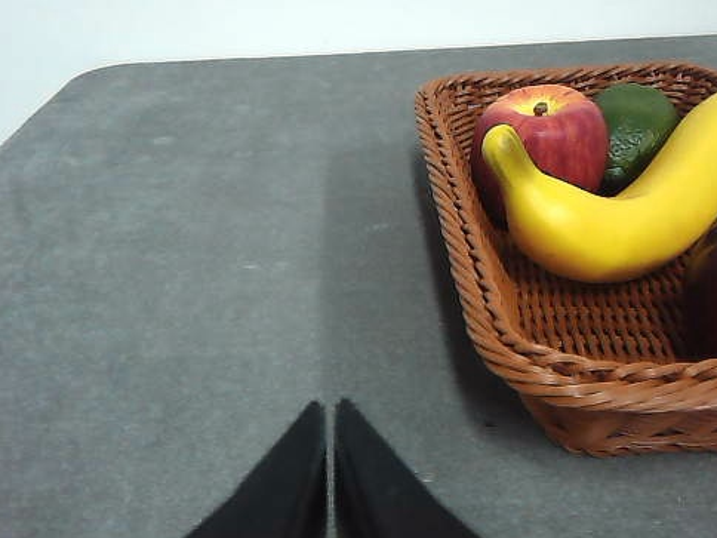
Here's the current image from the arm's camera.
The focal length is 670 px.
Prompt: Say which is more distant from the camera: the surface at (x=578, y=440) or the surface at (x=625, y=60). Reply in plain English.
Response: the surface at (x=625, y=60)

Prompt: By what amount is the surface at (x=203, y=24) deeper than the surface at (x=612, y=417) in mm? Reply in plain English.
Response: By about 443 mm.

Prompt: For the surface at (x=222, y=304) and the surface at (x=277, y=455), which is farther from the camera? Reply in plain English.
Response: the surface at (x=222, y=304)

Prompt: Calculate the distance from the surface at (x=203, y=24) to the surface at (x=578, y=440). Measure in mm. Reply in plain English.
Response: That's roughly 577 mm.

